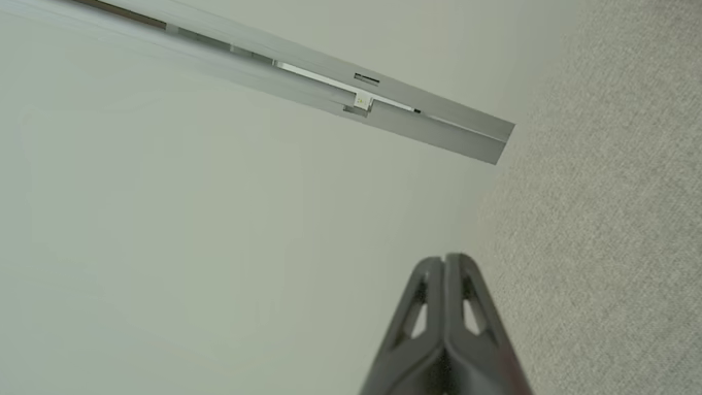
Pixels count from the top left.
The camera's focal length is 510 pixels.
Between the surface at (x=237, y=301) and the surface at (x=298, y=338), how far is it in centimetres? About 14.1 cm
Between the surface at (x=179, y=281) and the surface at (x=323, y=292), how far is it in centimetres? About 25.3 cm
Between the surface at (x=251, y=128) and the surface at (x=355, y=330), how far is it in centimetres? About 44.1 cm
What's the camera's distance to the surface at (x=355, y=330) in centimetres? About 98.9 cm
